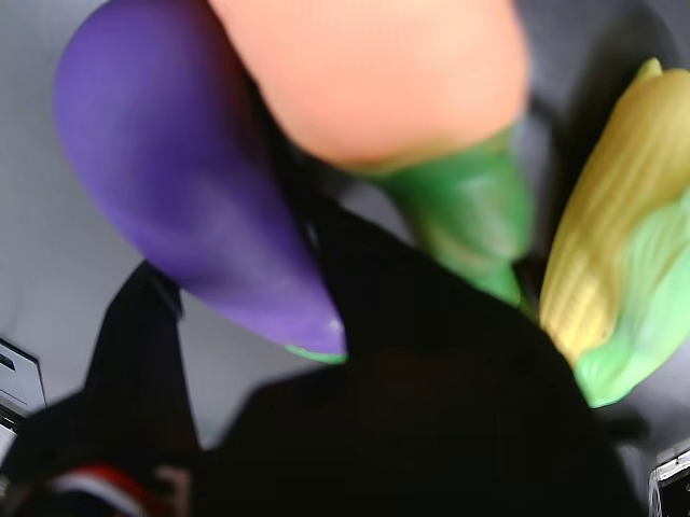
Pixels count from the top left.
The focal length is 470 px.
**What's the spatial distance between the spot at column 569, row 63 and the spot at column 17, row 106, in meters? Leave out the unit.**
0.150

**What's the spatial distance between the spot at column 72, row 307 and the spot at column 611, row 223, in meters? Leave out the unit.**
0.198

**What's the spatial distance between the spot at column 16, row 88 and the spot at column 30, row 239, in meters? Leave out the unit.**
0.067

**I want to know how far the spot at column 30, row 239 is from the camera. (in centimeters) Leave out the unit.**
14.6

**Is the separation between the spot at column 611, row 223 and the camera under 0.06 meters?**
Nope

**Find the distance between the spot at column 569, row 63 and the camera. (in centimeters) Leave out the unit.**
8.7

